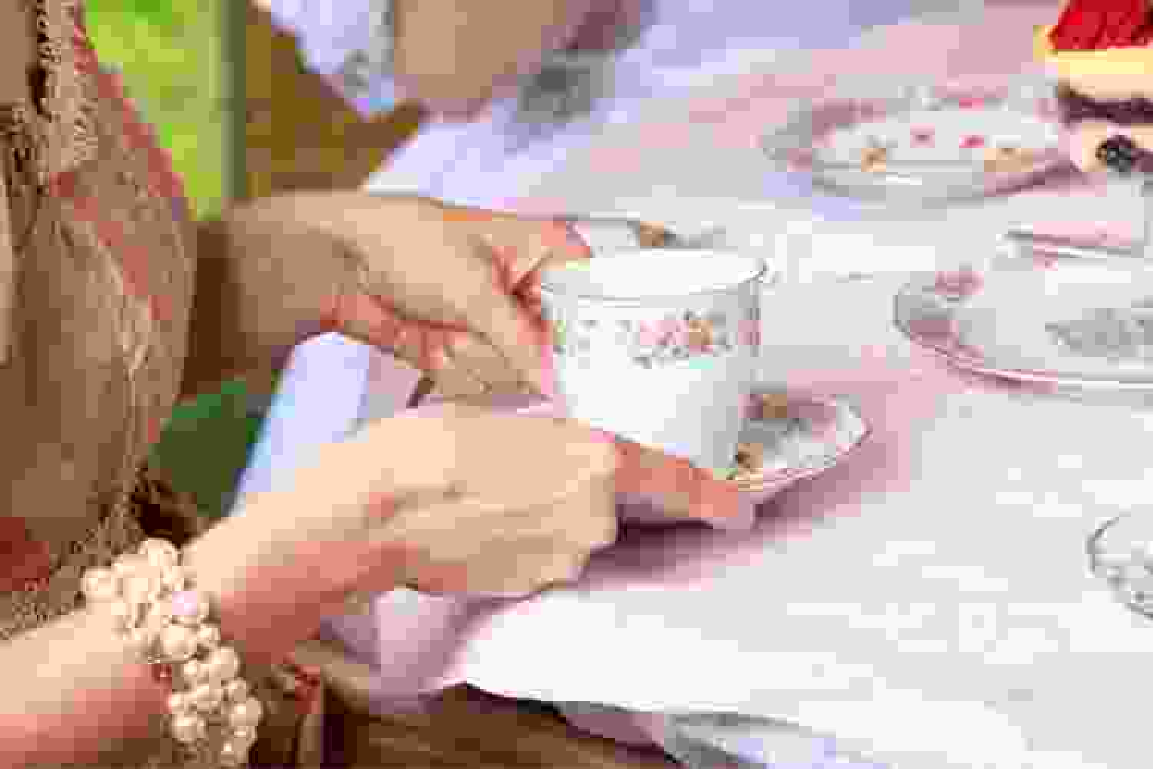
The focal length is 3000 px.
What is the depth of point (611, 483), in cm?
108.0
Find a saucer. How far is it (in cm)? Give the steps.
Pixel: (763, 432)
Edge pixels: (486, 405), (867, 436)
Apparent span = √((867 − 486)² + (436 − 405)²) = 382 px
Real span ≈ 14.7 cm
Distance = focal length × real span ÷ apparent span = 3000 × 14.7 ÷ 382 = 115.4 cm
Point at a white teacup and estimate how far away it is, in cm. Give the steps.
Pixel: (658, 346)
Edge pixels: (554, 266), (744, 412)
Apparent span = √((744 − 554)² + (412 − 266)²) = 240 px
Real span ≈ 8.8 cm
Distance = focal length × real span ÷ apparent span = 3000 × 8.8 ÷ 240 = 110.0 cm
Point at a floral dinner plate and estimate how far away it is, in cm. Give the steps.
Pixel: (923, 142)
Edge pixels: (766, 151), (1058, 133)
Apparent span = √((1058 − 766)² + (151 − 133)²) = 293 px
Real span ≈ 15.2 cm
Distance = focal length × real span ÷ apparent span = 3000 × 15.2 ÷ 293 = 155.6 cm
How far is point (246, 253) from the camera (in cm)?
138.5
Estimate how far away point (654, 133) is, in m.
1.660
